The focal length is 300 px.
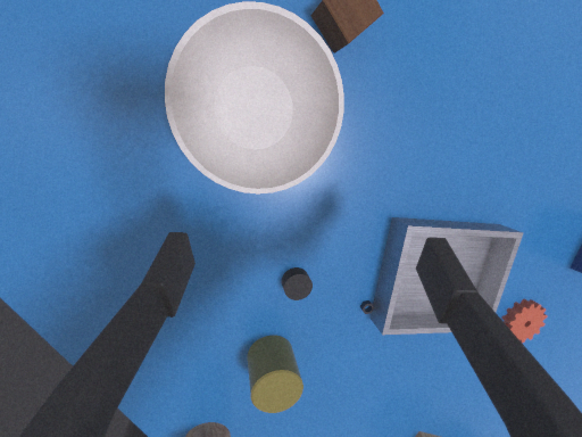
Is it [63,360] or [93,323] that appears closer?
[93,323]

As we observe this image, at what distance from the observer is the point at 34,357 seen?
1169 millimetres

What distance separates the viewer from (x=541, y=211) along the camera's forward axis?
262 millimetres

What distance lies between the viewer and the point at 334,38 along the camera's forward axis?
0.175 metres

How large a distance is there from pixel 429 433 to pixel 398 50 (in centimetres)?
37.0

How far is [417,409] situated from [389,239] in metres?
0.198

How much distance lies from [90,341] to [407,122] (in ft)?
0.904

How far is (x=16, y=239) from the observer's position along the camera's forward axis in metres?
0.183

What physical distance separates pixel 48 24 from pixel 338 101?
0.159 m

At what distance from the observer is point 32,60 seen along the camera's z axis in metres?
0.160

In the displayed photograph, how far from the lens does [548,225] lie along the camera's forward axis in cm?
26.9

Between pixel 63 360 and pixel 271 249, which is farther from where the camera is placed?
pixel 63 360

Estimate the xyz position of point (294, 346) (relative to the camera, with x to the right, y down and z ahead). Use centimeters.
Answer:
(0.3, 10.7, 25.0)

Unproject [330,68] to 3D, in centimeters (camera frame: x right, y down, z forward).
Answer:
(2.1, -8.1, 16.2)

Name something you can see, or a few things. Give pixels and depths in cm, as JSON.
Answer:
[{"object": "bowl", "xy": [254, 97], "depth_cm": 18.4}, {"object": "gear", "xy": [525, 319], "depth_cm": 28.5}, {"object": "cube", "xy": [344, 19], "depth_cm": 16.2}, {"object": "cylinder", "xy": [273, 374], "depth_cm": 20.4}, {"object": "nut", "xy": [368, 308], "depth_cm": 25.2}, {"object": "tray", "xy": [472, 253], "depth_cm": 25.6}]

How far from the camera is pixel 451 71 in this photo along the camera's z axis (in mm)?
209

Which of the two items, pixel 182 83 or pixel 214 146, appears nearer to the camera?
pixel 182 83

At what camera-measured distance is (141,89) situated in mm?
174
